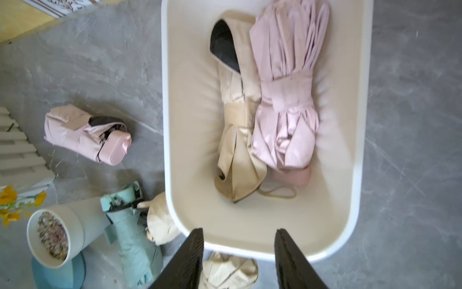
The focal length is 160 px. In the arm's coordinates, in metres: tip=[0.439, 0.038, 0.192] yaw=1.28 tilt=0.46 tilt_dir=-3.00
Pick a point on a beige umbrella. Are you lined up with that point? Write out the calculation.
Beige umbrella: at (242, 170)
Where the gripper would land: (254, 186)
Error right in the picture: about -0.015 m
Error up in the picture: about 0.016 m
Picture right, in the arm's axes = (cos(yaw), sin(yaw)) = (cos(1.28), sin(1.28)) = (0.287, 0.958)
Picture up, in the arm's axes = (-sin(yaw), cos(yaw)) = (-0.958, 0.287)
Move = error right * picture right + error up * picture up = -0.015 * (0.287, 0.958) + 0.016 * (-0.958, 0.287) = (-0.020, -0.010) m
New position = tip + move = (0.439, 0.038) + (-0.020, -0.010) = (0.419, 0.028) m
Length of the move = sqrt((-0.020)^2 + (-0.010)^2) = 0.022 m
Lined up (within 0.02 m)? 0.022 >= 0.02, so no
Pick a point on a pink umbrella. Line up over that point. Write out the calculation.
Pink umbrella: at (287, 32)
Where the gripper would land: (254, 186)
Error right in the picture: about 0.033 m
Error up in the picture: about 0.151 m
Picture right, in the arm's axes = (cos(yaw), sin(yaw)) = (cos(1.28), sin(1.28)) = (0.287, 0.958)
Picture up, in the arm's axes = (-sin(yaw), cos(yaw)) = (-0.958, 0.287)
Move = error right * picture right + error up * picture up = 0.033 * (0.287, 0.958) + 0.151 * (-0.958, 0.287) = (-0.135, 0.075) m
New position = tip + move = (0.439, 0.038) + (-0.135, 0.075) = (0.304, 0.113) m
Length of the move = sqrt((-0.135)^2 + 0.075^2) = 0.154 m
Lined up already (within 0.02 m)? 0.154 >= 0.02, so no
